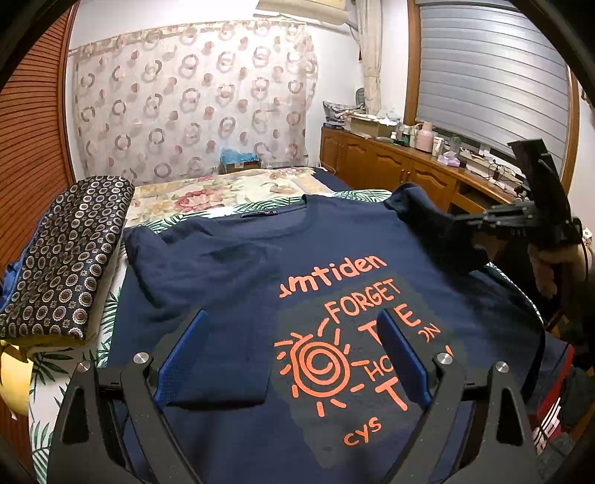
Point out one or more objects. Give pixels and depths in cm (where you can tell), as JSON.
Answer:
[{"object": "navy T-shirt", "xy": [334, 238], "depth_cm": 31.9}, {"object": "sleeve", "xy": [420, 212], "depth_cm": 33.4}, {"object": "patterned dark cushion", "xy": [63, 256]}, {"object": "wooden cabinet", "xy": [391, 171], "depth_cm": 147.9}]

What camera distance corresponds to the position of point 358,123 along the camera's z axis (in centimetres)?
163.4

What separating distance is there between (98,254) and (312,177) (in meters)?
1.293

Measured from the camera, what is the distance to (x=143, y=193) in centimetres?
107.0

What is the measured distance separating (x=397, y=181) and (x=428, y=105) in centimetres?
82.8

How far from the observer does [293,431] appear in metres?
0.122

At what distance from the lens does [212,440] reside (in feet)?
0.354

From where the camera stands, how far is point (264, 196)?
1091 millimetres

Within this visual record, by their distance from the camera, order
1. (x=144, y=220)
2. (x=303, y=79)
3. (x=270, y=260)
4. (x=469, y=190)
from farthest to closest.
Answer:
(x=303, y=79) > (x=469, y=190) > (x=144, y=220) > (x=270, y=260)

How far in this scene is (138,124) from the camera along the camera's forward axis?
1357mm

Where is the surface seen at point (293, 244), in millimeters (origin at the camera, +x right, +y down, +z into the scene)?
(1, -8, 302)

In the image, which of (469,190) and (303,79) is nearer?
(469,190)

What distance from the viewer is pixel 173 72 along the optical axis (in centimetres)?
124.2

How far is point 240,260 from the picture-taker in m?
0.258

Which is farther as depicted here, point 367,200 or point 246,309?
point 367,200

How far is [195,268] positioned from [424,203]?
344 millimetres

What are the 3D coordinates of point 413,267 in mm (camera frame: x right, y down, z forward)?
(160, 22, 277)

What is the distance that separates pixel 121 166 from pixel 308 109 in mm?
1789
